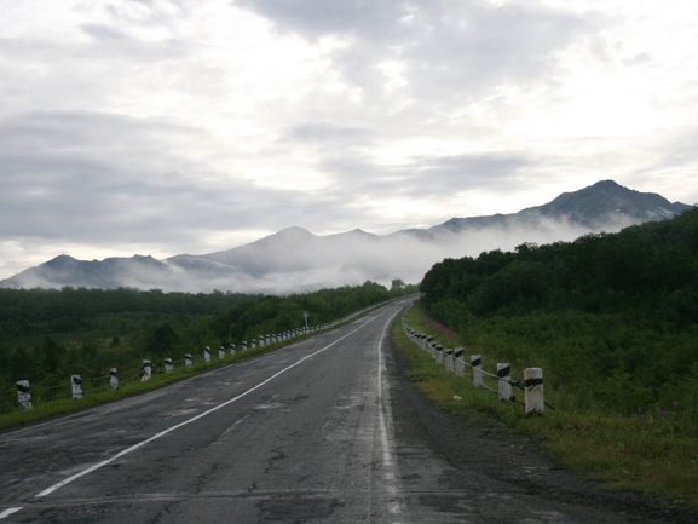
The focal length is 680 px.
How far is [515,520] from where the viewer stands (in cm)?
594

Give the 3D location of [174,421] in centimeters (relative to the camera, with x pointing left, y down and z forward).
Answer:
(360, 330, 1407)

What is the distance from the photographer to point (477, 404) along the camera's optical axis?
14169 mm

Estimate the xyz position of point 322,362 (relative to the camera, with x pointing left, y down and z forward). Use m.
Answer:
(1.21, 4.56, 30.84)

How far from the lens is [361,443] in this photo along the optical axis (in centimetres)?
1038

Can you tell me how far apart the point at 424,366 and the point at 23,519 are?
20.2 meters

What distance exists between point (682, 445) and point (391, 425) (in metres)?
5.19

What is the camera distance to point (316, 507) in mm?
6586

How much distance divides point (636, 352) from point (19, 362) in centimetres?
6677

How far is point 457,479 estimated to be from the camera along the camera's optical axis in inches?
303

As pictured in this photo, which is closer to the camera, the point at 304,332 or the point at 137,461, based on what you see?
the point at 137,461

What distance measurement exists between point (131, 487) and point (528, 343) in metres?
33.4

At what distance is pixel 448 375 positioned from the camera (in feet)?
69.7

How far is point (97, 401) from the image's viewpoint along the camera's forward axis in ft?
68.5

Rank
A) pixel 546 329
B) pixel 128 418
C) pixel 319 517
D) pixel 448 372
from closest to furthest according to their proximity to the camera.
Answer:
1. pixel 319 517
2. pixel 128 418
3. pixel 448 372
4. pixel 546 329

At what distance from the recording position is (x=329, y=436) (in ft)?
36.8

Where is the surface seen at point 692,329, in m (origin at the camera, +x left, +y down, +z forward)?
(-21.55, 4.26, 42.67)

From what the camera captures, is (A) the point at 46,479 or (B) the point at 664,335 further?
(B) the point at 664,335

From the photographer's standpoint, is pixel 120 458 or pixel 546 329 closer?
pixel 120 458

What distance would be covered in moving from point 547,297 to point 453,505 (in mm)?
63355

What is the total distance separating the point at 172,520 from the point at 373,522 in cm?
187

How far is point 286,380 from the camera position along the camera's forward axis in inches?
908

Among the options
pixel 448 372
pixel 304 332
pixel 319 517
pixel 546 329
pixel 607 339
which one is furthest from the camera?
pixel 304 332
